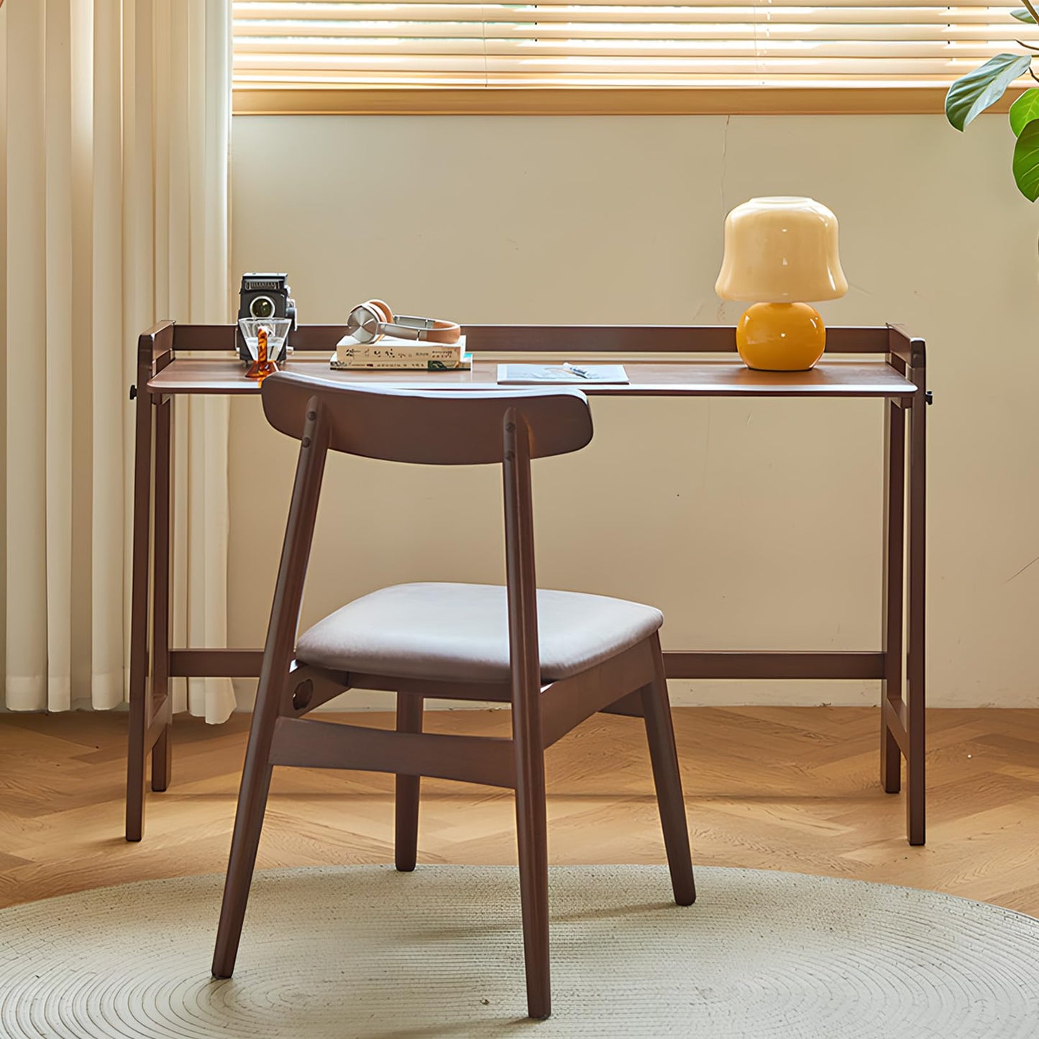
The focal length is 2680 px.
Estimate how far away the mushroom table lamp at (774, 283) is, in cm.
437.7
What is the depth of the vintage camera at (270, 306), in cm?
451.4
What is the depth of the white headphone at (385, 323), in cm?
454.7
